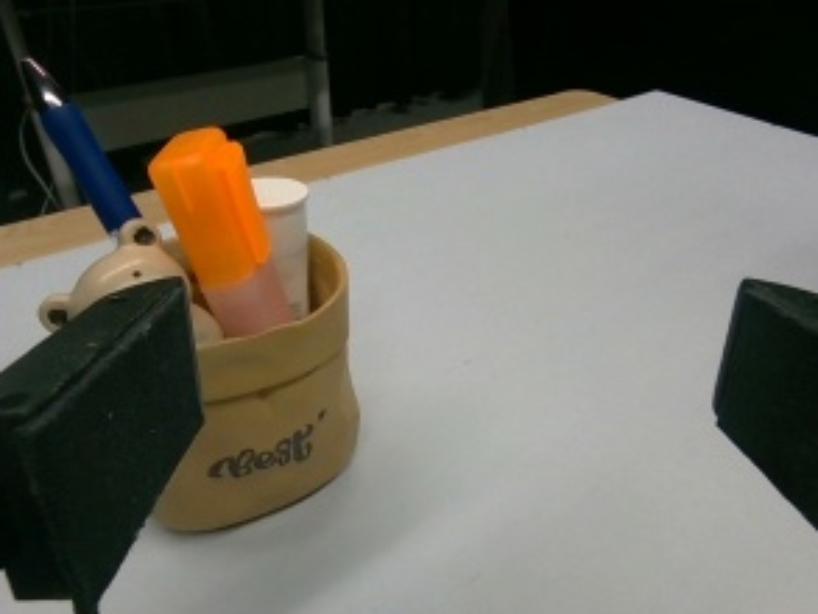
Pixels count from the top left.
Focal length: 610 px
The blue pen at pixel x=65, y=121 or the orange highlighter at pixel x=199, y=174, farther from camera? the blue pen
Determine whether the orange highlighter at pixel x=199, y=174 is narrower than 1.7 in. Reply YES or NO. YES
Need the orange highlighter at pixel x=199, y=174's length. 0.057 m
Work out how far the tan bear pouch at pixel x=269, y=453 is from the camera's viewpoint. 0.188 m
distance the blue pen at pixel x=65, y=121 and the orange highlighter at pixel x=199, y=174 0.065 m
